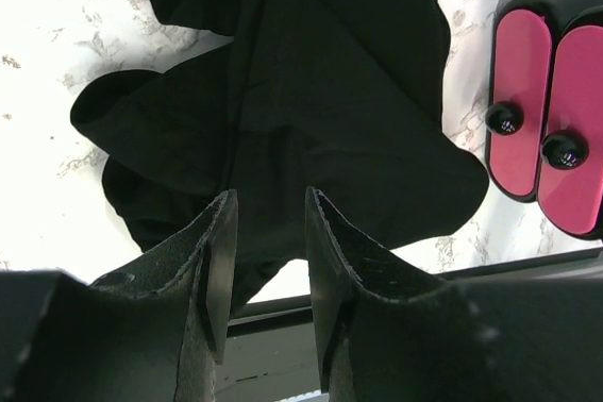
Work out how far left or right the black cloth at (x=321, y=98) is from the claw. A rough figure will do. 3 cm to the right to line up with the black cloth at (x=321, y=98).
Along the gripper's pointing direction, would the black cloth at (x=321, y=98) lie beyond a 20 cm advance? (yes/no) no
